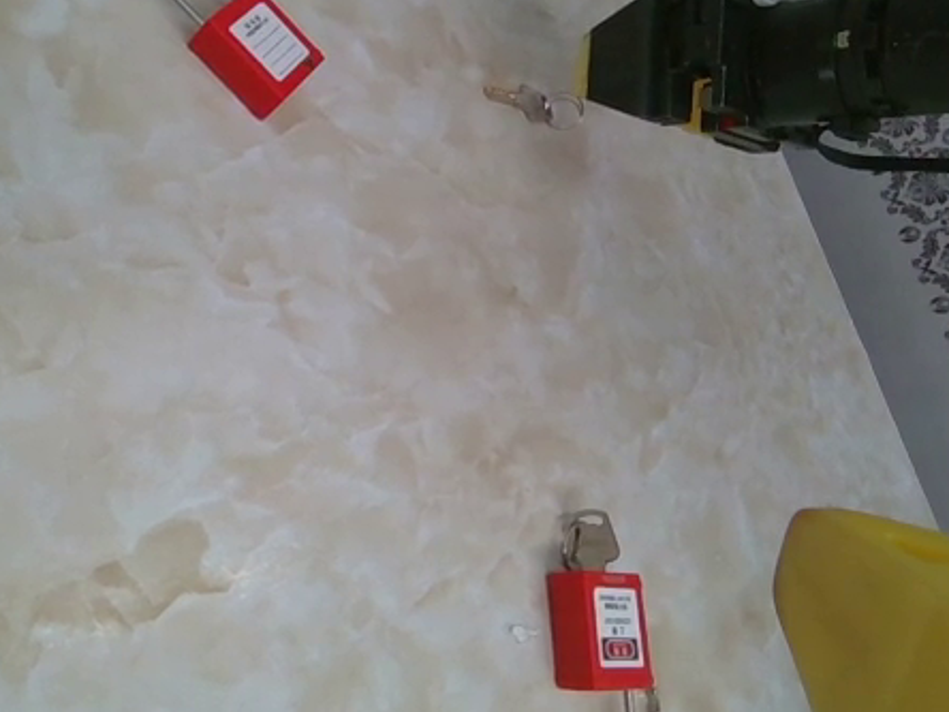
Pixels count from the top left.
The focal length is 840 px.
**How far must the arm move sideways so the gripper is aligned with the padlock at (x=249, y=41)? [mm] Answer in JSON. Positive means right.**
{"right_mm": -45}

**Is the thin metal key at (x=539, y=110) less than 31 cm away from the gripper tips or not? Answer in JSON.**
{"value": false}

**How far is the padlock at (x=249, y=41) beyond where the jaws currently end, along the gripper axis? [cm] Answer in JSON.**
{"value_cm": 28.0}

